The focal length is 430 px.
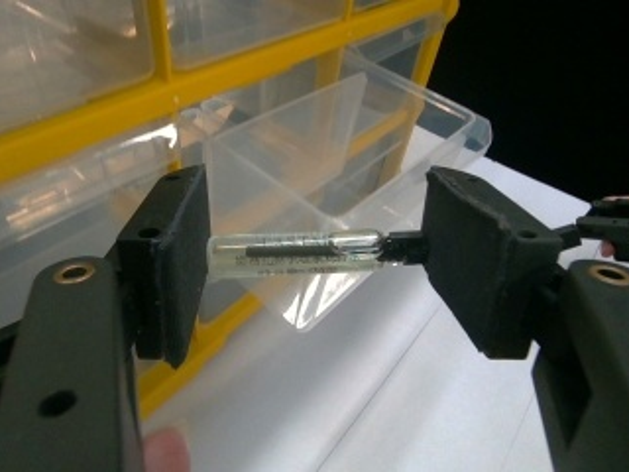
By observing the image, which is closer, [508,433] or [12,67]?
[12,67]

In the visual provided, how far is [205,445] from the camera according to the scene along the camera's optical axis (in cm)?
27.3

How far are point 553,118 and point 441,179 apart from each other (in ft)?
3.448

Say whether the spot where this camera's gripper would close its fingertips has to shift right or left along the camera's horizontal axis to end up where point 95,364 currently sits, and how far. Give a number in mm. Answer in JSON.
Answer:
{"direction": "left", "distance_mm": 27}

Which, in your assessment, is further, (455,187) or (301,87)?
(301,87)

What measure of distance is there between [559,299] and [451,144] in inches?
5.37

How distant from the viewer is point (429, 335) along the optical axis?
1.187 ft

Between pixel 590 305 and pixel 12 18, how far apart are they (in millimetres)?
160

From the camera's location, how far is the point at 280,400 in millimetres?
302

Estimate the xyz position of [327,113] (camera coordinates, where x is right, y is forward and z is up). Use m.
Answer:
(0.007, 0.240, 0.069)

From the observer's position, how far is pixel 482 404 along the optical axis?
1.071 feet

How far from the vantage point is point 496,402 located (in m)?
0.329

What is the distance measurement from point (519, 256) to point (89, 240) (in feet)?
0.552

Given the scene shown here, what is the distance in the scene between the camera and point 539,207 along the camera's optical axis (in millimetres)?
507

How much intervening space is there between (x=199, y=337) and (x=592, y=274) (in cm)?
26.6

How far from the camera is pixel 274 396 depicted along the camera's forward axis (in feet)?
0.995

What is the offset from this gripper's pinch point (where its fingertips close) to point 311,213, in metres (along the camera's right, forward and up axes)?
(0.001, 0.040, 0.003)

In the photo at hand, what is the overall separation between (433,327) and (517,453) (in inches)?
4.19

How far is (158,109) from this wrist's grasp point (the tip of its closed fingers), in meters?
0.094

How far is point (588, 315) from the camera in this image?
67 mm

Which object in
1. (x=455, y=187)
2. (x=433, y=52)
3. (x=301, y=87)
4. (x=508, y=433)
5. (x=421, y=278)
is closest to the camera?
(x=455, y=187)

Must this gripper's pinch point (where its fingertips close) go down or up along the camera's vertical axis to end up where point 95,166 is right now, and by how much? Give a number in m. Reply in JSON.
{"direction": "up", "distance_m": 0.022}

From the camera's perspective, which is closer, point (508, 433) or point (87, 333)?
point (87, 333)

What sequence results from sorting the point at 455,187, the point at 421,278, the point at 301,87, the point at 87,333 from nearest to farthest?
the point at 87,333, the point at 455,187, the point at 301,87, the point at 421,278

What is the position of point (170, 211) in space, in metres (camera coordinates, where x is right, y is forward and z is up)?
(-0.029, 0.084, 0.005)

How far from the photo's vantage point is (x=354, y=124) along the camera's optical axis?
27.1 centimetres

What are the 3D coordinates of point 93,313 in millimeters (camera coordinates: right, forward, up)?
(-34, 63, -12)
